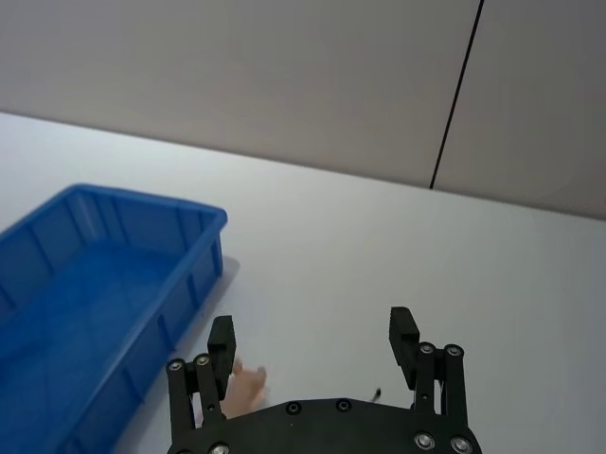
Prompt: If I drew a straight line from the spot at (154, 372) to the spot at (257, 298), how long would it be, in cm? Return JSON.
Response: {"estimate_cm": 11.4}

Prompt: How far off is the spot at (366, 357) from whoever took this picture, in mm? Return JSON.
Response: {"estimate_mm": 321}

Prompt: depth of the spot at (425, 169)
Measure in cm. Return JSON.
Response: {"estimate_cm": 54.3}

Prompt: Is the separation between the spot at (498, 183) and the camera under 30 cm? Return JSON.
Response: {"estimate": false}

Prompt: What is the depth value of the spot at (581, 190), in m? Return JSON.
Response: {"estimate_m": 0.496}

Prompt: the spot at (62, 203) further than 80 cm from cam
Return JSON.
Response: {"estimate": false}

